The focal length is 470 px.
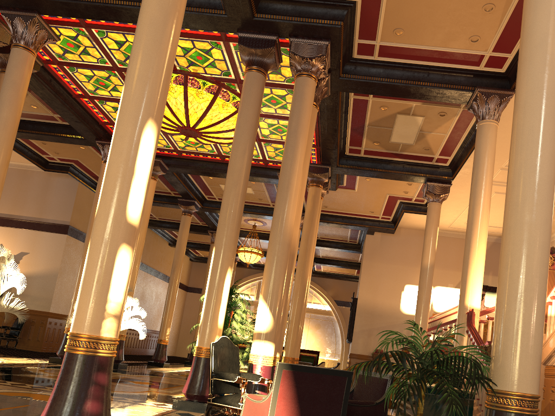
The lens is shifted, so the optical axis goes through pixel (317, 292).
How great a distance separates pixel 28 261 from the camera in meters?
16.0

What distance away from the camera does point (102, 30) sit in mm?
8360

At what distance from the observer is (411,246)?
17943 mm

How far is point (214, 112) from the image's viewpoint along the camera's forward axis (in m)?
9.94

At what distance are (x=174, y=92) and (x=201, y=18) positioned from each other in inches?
98.1

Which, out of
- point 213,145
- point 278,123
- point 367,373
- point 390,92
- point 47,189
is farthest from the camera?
point 47,189

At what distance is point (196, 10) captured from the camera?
7.19 meters

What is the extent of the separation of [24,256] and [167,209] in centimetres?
554

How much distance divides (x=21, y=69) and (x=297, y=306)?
23.6 ft

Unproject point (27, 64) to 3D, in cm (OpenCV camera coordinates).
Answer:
(-480, -376, 780)

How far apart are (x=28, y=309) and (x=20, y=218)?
126 inches

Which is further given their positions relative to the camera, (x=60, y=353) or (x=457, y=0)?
(x=60, y=353)

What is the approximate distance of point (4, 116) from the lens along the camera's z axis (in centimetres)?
756

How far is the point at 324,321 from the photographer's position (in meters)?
28.8

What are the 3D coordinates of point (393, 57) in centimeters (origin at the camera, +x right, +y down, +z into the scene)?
(130, -401, 807)

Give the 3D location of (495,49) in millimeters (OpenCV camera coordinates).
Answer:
(2832, -3886, 7535)

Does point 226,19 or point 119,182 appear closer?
point 119,182

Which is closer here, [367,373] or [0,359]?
[367,373]

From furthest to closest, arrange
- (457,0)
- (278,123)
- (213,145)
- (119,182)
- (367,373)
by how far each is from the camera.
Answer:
(213,145)
(278,123)
(457,0)
(119,182)
(367,373)

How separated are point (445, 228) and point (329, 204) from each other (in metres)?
4.56

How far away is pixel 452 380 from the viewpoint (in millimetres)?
3318

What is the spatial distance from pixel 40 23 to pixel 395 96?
616cm

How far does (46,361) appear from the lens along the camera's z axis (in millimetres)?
11982
